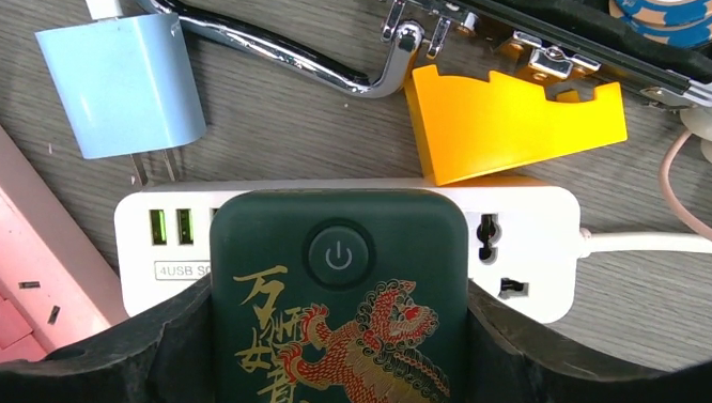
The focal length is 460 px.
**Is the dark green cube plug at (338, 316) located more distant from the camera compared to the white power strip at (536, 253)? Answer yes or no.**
No

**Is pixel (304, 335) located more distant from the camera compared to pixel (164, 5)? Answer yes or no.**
No

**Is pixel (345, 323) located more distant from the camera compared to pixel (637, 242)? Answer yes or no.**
No

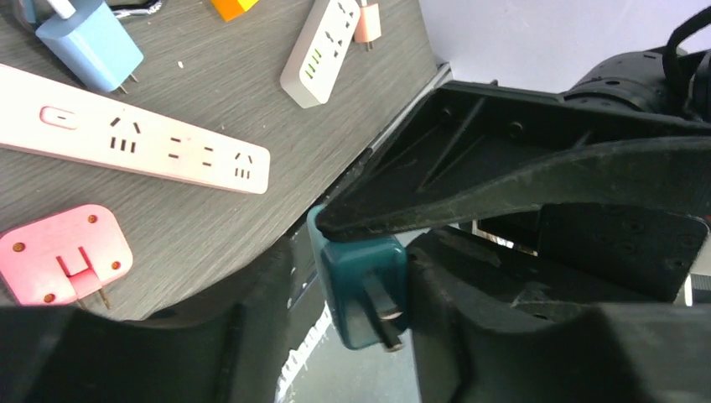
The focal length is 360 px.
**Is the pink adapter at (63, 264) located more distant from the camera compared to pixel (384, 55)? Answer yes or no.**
No

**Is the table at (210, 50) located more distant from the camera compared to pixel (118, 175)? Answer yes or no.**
Yes

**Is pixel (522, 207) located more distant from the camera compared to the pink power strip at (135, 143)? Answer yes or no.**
No

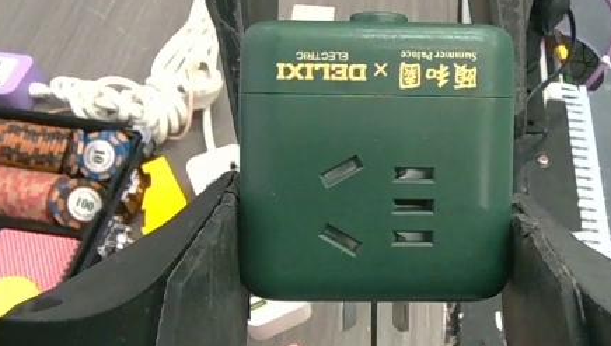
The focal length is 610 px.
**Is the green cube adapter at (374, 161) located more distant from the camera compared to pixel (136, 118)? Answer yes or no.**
No

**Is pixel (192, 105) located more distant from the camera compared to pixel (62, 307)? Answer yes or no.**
Yes

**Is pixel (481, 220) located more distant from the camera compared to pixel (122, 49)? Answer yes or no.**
No

